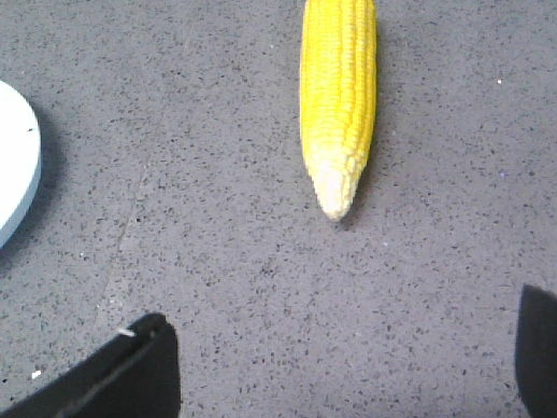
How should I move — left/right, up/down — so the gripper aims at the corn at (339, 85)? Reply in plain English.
Move 0.01 metres to the left and 0.03 metres up.
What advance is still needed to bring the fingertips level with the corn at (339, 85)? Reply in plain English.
0.21 metres in the pointing direction.
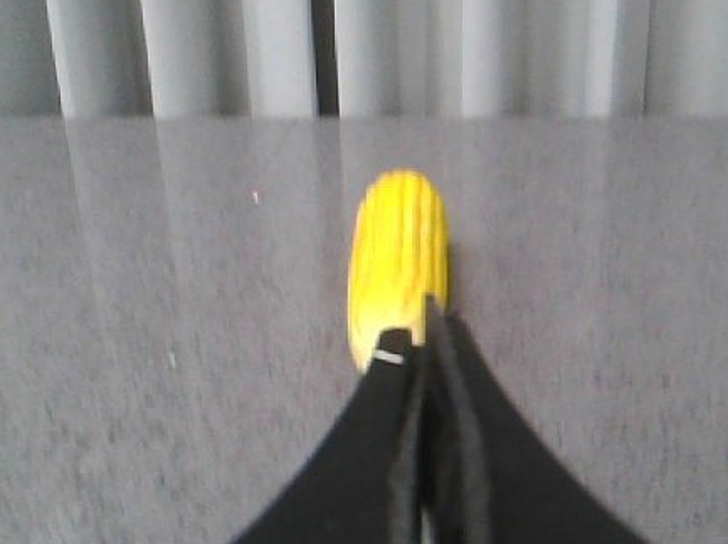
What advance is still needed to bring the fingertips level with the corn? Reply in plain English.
0.24 metres in the pointing direction.
